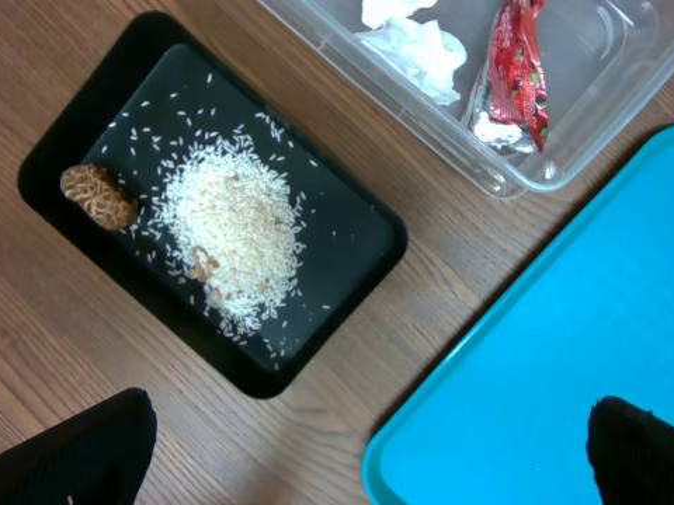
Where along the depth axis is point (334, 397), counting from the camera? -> 39.7cm
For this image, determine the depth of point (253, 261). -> 39.5cm
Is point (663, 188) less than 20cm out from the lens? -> no
